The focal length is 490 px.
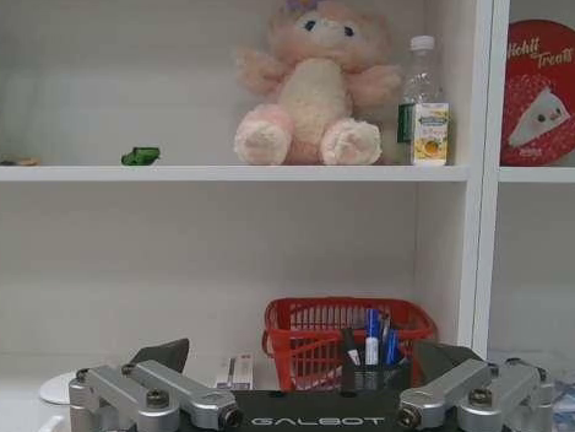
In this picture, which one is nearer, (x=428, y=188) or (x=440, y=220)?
(x=440, y=220)

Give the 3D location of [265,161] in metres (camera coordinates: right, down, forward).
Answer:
(-0.029, -0.071, 0.633)

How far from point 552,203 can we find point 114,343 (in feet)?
2.70

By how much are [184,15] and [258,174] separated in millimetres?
387

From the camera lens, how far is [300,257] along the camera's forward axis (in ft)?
2.81

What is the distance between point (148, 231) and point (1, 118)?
12.77 inches

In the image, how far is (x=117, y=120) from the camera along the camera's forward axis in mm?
838

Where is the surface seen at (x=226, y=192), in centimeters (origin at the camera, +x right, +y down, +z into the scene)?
(-10.8, -4.1, 84.6)

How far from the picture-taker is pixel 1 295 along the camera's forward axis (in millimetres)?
874

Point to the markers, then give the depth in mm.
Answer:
(372, 346), 637 mm

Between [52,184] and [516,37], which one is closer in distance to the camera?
[516,37]

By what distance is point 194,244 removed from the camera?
85.8cm

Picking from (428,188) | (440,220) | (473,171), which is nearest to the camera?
(473,171)

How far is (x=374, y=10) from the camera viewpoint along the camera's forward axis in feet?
2.65

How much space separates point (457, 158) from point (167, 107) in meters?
0.49

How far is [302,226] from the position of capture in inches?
33.55

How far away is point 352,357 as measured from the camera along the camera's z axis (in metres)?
0.62

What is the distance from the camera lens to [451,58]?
2.183ft
